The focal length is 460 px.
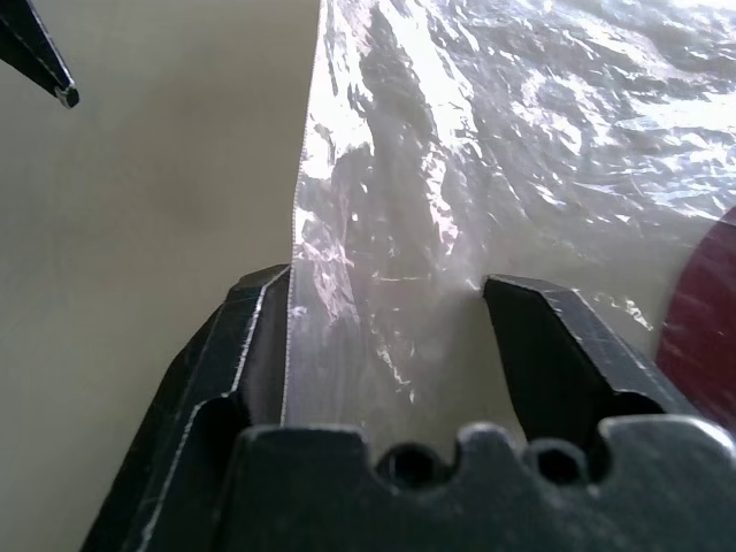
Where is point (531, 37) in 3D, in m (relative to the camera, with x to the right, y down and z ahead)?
(0.048, -0.068, 0.128)

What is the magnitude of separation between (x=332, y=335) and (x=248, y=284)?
2.3cm

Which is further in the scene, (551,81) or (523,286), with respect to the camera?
(551,81)

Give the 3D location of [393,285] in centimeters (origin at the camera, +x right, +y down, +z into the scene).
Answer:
(0.7, 0.2, 10.4)

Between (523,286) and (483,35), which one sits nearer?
(523,286)

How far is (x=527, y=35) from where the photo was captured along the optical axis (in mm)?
128

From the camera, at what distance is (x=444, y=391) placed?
0.096m

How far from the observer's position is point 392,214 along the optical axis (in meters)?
0.110

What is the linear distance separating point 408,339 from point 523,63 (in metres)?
0.085

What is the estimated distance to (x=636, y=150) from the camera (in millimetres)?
116

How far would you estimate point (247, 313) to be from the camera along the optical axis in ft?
0.241

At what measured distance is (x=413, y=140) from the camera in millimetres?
115

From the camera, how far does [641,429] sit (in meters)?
0.060

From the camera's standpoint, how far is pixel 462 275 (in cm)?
10.5

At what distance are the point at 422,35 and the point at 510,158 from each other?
42mm

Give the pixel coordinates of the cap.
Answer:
(704, 334)

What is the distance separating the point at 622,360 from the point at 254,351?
2.09 inches
